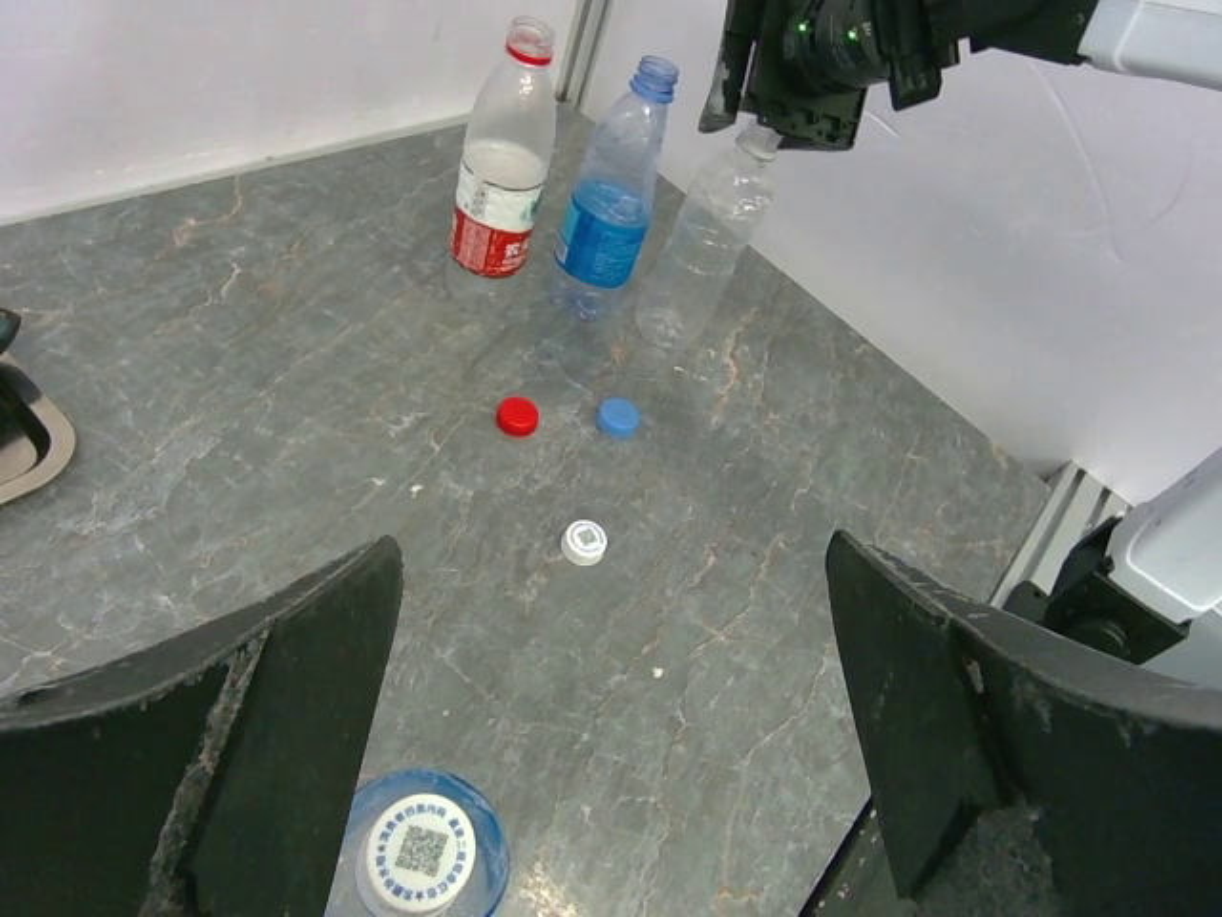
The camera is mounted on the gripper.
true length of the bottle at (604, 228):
213 mm.
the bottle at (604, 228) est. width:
59 mm.
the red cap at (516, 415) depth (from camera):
566 mm.
